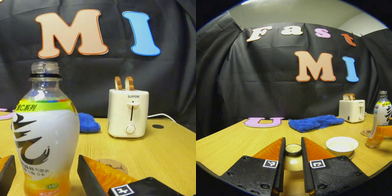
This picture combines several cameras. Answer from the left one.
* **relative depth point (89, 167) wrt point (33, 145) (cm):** 2.7
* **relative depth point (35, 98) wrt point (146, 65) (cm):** -58.6
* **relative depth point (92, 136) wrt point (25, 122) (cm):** 35.7
